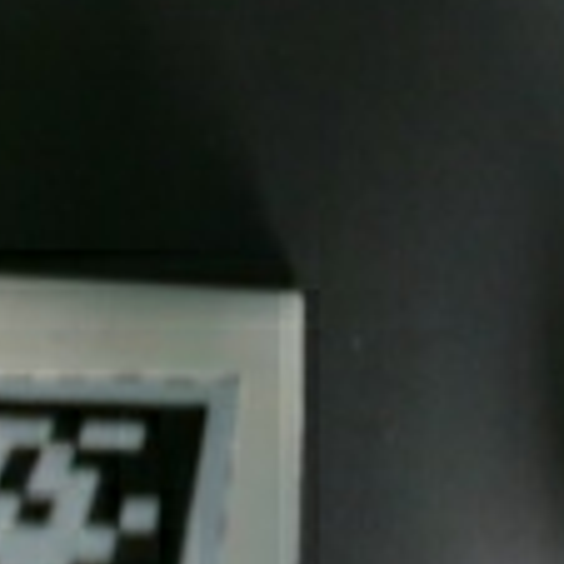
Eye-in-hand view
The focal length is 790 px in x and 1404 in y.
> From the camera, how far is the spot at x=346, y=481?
approx. 89 millimeters
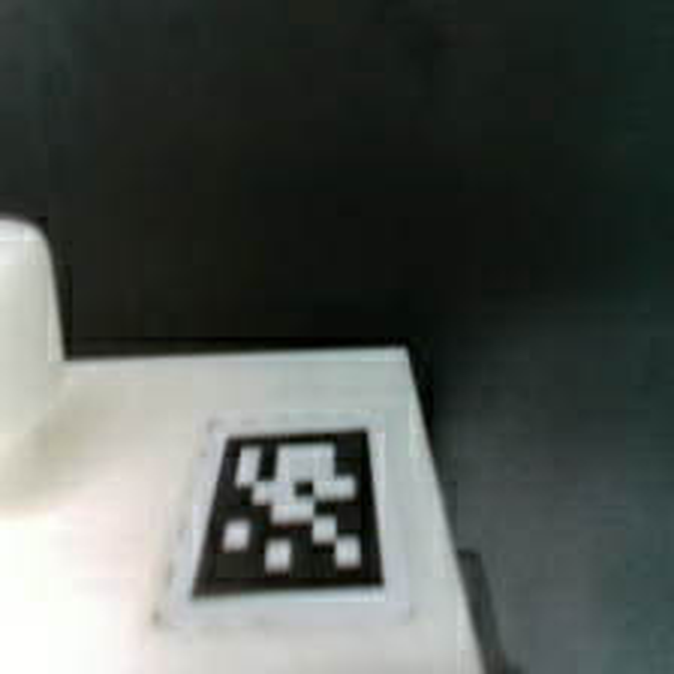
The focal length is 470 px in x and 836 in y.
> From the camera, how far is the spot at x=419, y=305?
approx. 91 millimeters
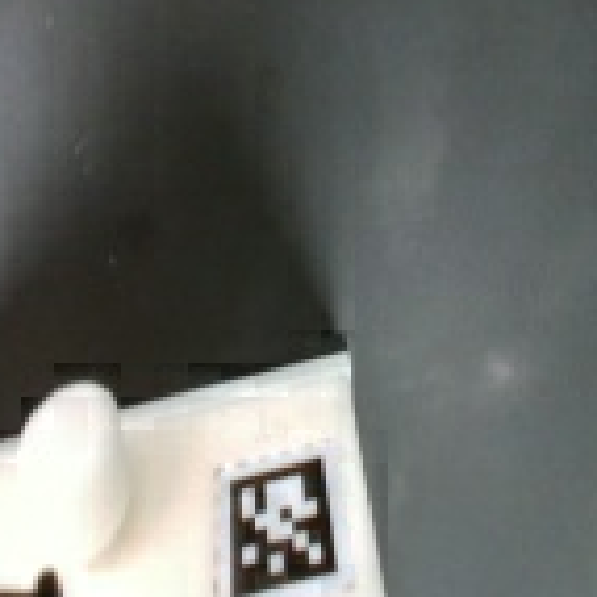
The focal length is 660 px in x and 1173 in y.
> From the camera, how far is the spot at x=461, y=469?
approx. 171 millimeters
